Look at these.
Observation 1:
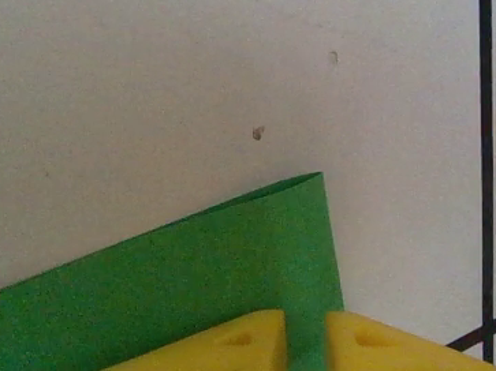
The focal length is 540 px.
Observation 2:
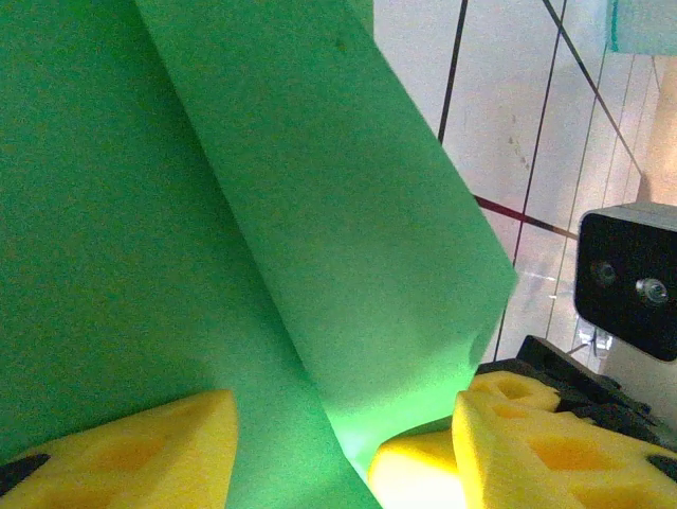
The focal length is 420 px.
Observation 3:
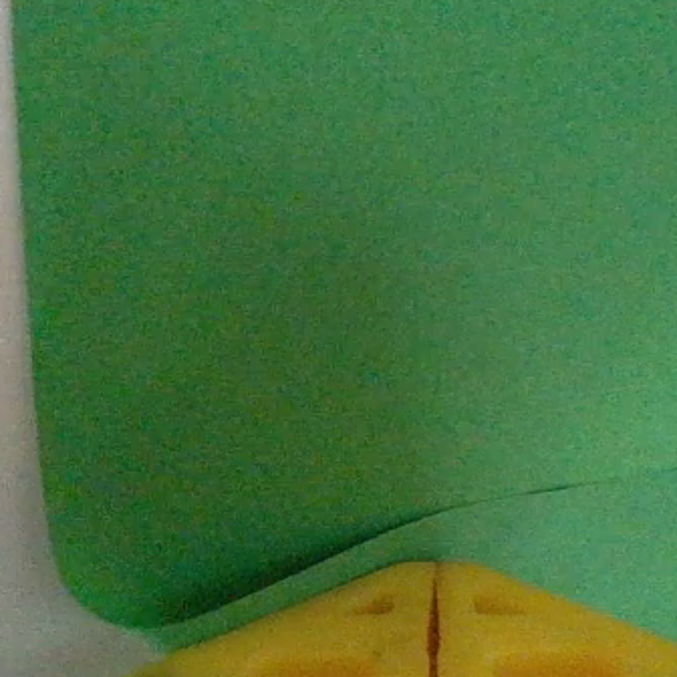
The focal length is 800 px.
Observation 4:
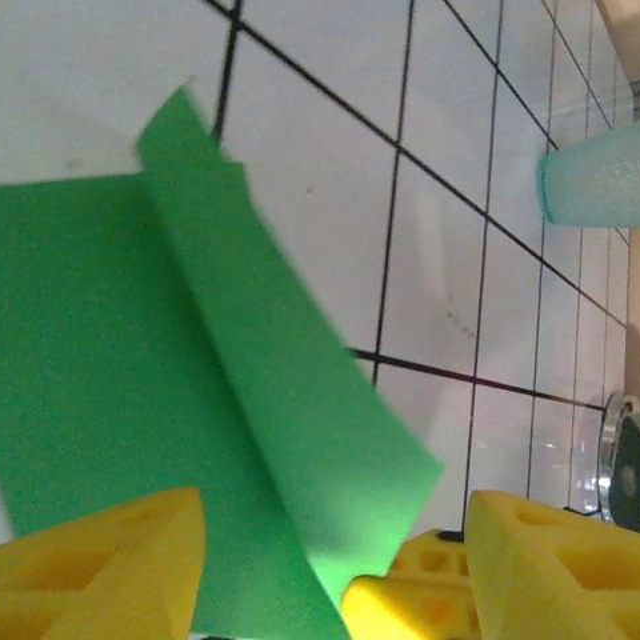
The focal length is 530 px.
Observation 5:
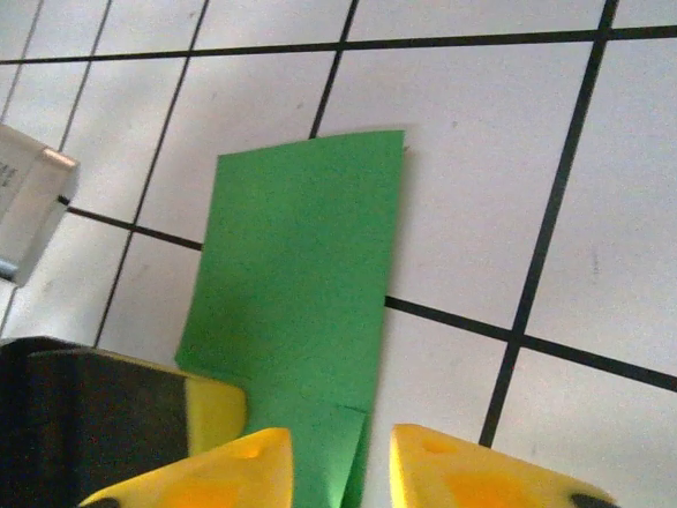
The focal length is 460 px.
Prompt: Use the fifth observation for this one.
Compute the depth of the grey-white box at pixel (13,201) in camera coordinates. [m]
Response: 0.132 metres

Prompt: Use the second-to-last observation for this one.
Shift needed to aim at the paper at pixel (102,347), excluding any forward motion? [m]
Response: left 0.061 metres; up 0.005 metres

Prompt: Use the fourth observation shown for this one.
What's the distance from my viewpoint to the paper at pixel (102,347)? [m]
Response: 0.139 metres

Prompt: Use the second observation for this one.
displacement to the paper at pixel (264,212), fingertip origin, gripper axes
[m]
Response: left 0.016 metres; up 0.042 metres; forward 0.012 metres

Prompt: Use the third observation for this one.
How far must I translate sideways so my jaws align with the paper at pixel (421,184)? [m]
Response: left 0.001 metres

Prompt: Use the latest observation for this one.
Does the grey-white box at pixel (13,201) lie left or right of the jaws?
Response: left

